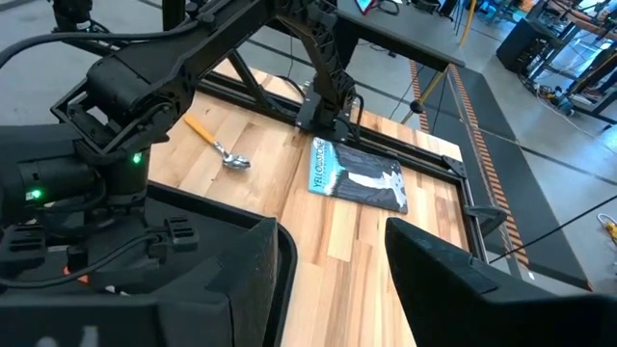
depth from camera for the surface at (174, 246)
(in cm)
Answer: Estimated at 34.2 cm.
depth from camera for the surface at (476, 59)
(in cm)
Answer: Estimated at 424.9 cm.
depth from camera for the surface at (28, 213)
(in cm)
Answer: Estimated at 24.6 cm.
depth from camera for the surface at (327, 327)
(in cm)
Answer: Estimated at 44.9 cm.
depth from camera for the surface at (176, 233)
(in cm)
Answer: Estimated at 35.2 cm.
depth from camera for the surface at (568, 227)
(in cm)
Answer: Estimated at 223.9 cm.
